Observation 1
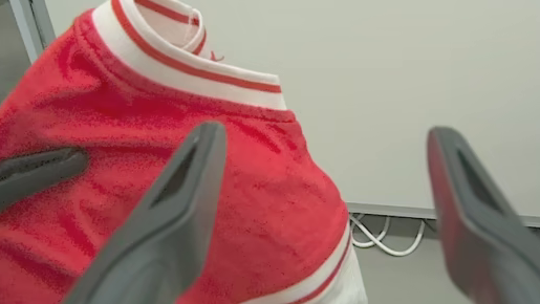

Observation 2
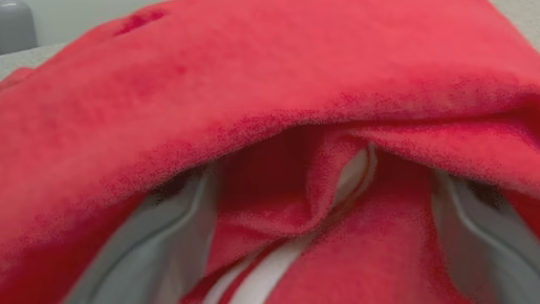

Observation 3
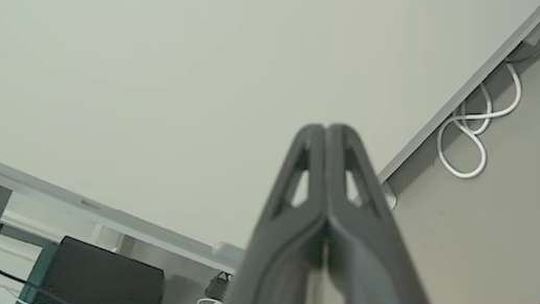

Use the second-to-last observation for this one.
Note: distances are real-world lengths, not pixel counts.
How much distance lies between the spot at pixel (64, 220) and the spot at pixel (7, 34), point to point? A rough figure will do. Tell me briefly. Around 58 cm.
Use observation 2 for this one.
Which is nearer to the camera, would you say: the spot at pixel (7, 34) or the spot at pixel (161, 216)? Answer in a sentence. The spot at pixel (161, 216) is in front.
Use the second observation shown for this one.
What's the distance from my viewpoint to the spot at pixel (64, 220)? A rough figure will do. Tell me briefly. Roughly 9 cm.
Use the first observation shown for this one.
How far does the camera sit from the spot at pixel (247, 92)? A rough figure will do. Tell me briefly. Maybe 20 cm.
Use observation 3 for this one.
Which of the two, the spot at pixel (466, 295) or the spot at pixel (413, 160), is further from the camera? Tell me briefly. the spot at pixel (413, 160)
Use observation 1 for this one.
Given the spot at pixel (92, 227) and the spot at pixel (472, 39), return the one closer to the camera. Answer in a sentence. The spot at pixel (92, 227) is nearer.
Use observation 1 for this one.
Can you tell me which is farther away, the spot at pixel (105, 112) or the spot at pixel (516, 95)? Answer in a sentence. The spot at pixel (516, 95) lies farther out.
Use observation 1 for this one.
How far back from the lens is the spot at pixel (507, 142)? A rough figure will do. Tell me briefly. Maybe 74 cm.
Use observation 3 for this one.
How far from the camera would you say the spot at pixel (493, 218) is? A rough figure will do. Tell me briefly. Somewhere near 75 cm.
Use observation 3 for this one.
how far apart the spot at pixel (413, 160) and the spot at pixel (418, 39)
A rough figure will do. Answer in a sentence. It's about 32 cm.
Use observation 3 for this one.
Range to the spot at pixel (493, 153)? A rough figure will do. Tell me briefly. Approximately 80 cm.
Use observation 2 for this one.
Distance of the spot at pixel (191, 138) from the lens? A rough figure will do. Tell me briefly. About 9 cm from the camera.
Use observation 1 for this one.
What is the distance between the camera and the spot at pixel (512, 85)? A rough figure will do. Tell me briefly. 69 cm or so.
